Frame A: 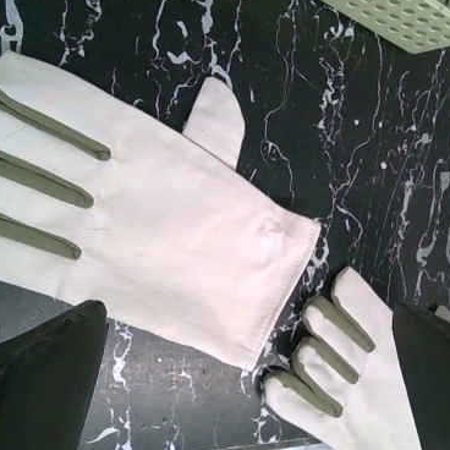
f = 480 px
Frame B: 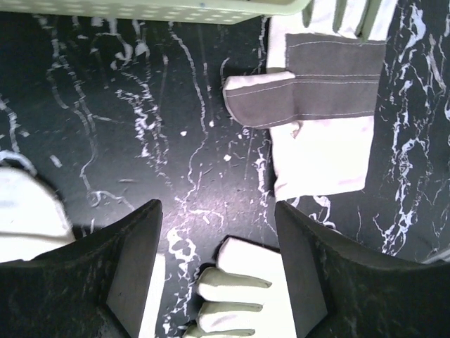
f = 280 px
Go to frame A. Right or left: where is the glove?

left

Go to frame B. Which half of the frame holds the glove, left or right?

right

